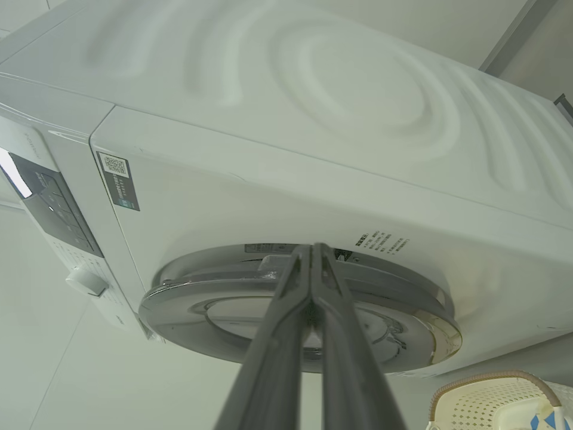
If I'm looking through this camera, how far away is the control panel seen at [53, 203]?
29.8 cm
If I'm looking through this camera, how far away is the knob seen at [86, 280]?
43.6 cm
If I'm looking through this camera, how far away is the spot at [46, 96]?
22.8 cm
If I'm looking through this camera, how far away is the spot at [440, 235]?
25.7 cm
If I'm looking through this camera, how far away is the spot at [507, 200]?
31.1 cm
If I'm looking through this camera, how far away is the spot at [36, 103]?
22.3 cm
